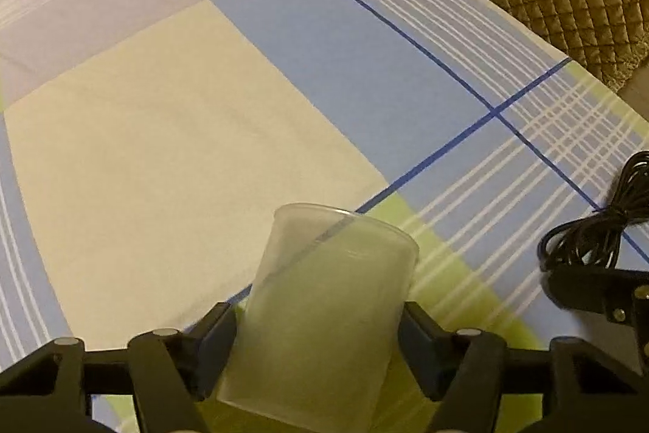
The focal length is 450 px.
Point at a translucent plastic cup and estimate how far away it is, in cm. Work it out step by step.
Location: (317, 330)
Edge pixels: (289, 423), (355, 214)
Size in pixels = √((355 - 289)² + (423 - 214)²) = 219 px
Actual size ≈ 6.9 cm
Distance = focal length × actual size / size in pixels = 450 × 6.9 / 219 = 14.2 cm
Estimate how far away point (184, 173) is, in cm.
19.1
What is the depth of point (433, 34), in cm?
24.4
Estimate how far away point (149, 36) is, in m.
0.238
